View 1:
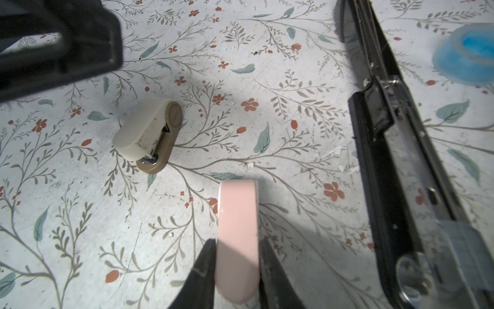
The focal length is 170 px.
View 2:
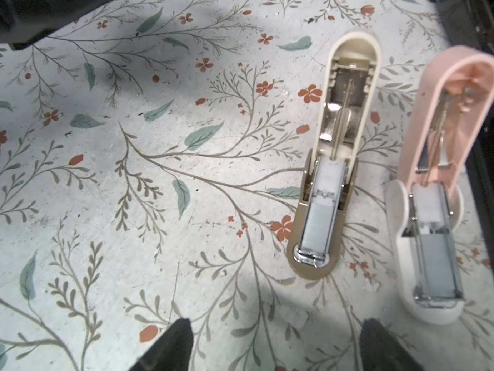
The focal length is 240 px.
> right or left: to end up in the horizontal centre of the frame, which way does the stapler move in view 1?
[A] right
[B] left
A
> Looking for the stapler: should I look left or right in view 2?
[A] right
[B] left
A
